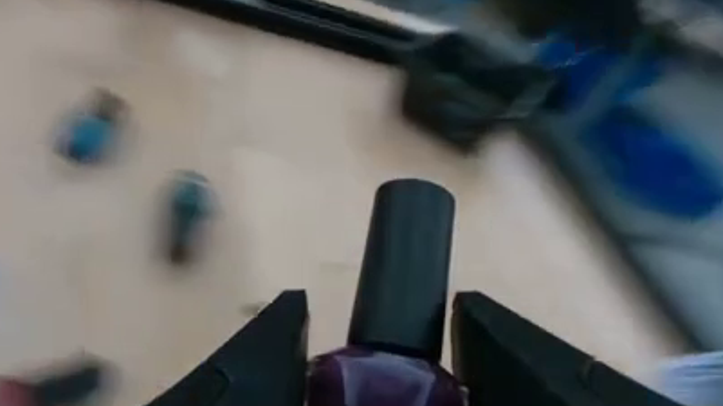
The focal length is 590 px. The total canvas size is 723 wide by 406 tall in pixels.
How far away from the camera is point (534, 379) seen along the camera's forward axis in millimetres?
73

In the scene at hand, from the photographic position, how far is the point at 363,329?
0.316ft

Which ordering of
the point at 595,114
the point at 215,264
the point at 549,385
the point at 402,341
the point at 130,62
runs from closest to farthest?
the point at 549,385, the point at 402,341, the point at 215,264, the point at 130,62, the point at 595,114

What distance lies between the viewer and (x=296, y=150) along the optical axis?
41.8 centimetres

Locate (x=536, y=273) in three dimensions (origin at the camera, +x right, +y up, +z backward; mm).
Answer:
(121, -50, -418)

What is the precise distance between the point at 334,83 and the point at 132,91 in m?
0.193

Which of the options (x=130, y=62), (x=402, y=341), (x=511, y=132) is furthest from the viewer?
(x=511, y=132)

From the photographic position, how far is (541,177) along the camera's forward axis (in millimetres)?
547

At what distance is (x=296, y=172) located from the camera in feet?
1.305

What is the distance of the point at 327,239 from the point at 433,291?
25.7 centimetres

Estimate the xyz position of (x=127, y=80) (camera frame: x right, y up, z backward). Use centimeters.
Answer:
(-16.7, 8.7, -40.2)

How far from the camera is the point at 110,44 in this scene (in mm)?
432

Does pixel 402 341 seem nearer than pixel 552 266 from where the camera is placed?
Yes

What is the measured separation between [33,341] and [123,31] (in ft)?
1.000

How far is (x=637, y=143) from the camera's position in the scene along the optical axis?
116.27 inches

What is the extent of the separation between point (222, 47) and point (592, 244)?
35.0 cm

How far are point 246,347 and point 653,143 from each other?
3327 millimetres

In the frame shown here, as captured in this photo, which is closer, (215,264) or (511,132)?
(215,264)

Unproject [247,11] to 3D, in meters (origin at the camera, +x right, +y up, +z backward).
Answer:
(-0.109, 0.181, -0.547)

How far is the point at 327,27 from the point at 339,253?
310mm

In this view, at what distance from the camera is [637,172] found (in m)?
2.881

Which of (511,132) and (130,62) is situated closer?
(130,62)

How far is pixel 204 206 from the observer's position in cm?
31.3
